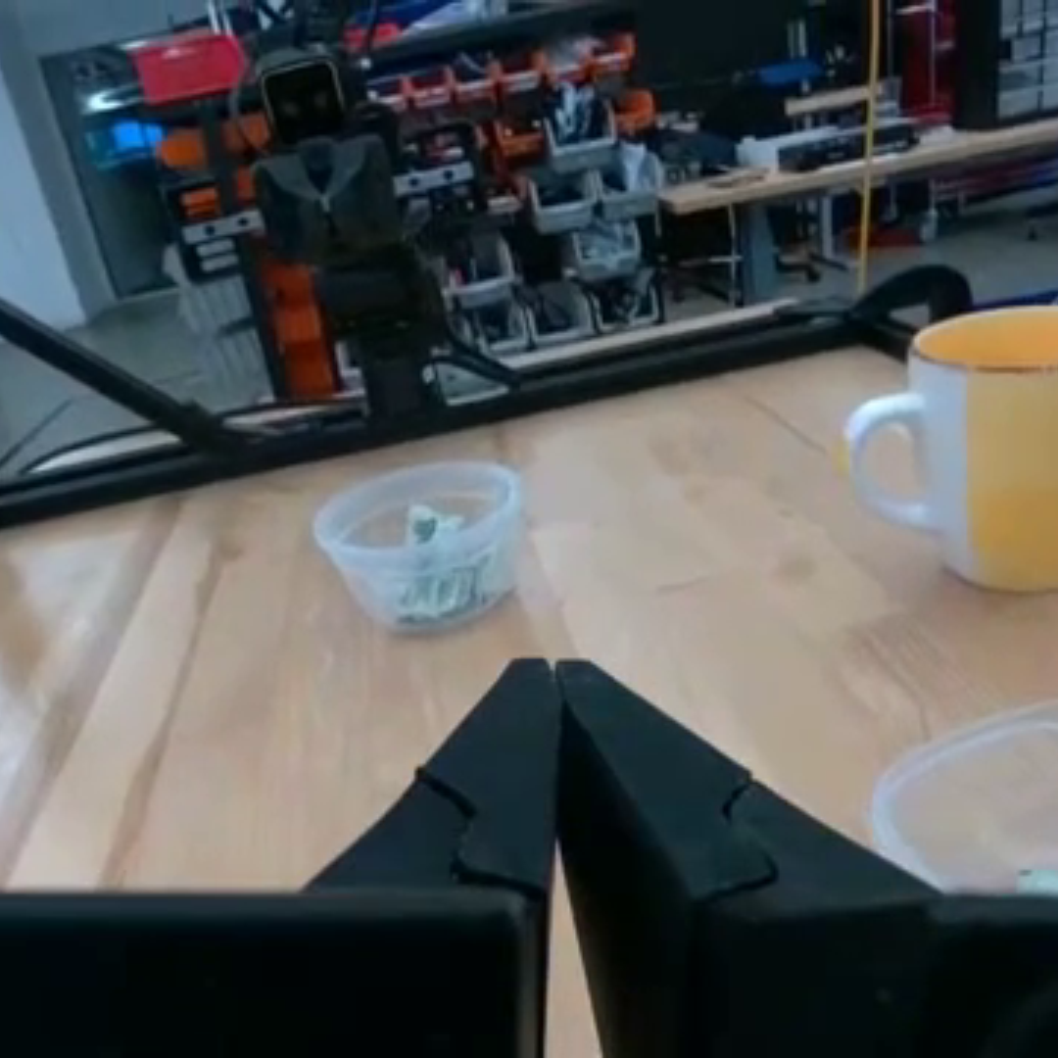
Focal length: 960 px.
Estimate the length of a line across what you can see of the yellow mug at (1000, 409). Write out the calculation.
Actual size ~ 12.2 cm
Edges: (982, 587), (1011, 309)
Size in the image = sqrt((1011 - 982)**2 + (587 - 309)**2) = 280 px
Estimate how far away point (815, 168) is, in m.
2.327
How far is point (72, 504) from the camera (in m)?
0.740
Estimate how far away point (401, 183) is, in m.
0.563
